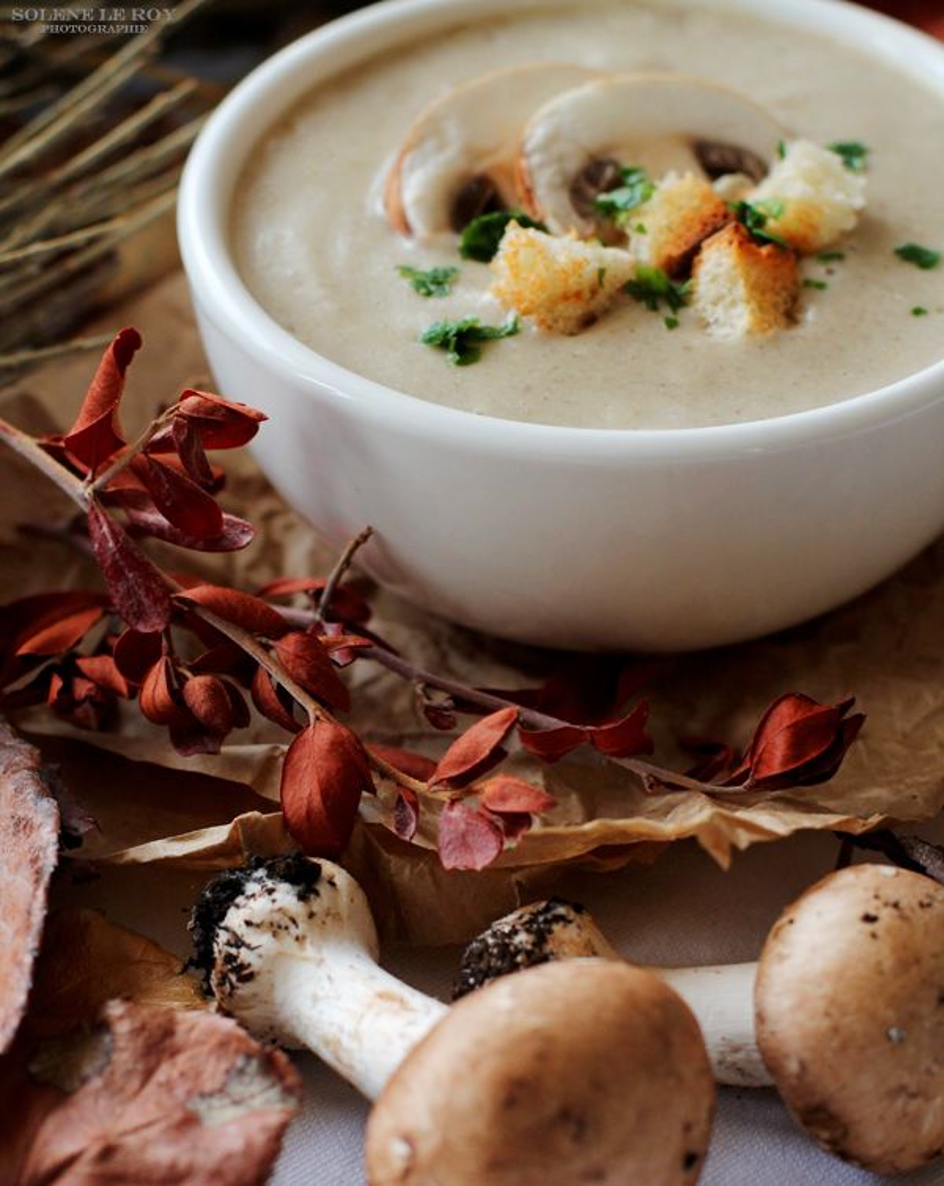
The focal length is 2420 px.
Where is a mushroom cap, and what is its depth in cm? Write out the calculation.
Location: (637, 137)
Edges: (518, 159), (767, 112)
Apparent span = √((767 − 518)² + (159 − 112)²) = 253 px
Actual span ≈ 4.0 cm
Distance from the camera = focal length × actual span / apparent span = 2420 × 4.0 / 253 = 38.3 cm
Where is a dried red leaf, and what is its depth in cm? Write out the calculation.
Location: (103, 405)
Edges: (84, 464), (128, 329)
Apparent span = √((128 − 84)² + (464 − 329)²) = 142 px
Actual span ≈ 2.1 cm
Distance from the camera = focal length × actual span / apparent span = 2420 × 2.1 / 142 = 35.8 cm
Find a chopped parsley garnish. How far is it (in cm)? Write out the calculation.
Location: (466, 337)
Edges: (424, 343), (519, 329)
Apparent span = √((519 − 424)² + (343 − 329)²) = 96 px
Actual span ≈ 1.4 cm
Distance from the camera = focal length × actual span / apparent span = 2420 × 1.4 / 96 = 35.3 cm
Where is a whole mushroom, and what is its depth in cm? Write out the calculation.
Location: (471, 1056)
Edges: (192, 928), (707, 1141)
Apparent span = √((707 − 192)² + (1141 − 928)²) = 557 px
Actual span ≈ 6.6 cm
Distance from the camera = focal length × actual span / apparent span = 2420 × 6.6 / 557 = 28.7 cm
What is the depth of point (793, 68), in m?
0.408
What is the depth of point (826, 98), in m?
0.402
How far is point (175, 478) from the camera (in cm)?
34.7
